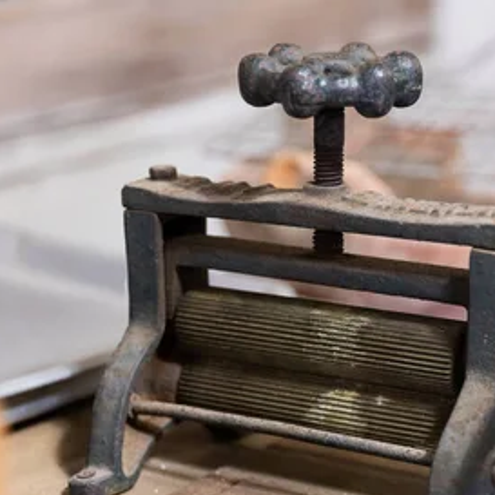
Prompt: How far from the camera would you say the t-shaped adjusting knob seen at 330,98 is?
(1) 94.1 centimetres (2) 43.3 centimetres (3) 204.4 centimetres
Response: 1

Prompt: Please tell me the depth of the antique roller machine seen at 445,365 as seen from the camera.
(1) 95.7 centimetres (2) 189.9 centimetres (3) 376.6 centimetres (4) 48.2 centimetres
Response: 1

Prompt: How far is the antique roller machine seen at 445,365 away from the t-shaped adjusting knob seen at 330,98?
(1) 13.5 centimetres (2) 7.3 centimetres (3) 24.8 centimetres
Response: 1

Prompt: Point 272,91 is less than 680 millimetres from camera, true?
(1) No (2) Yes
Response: 1

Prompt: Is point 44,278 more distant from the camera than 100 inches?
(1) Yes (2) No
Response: 2

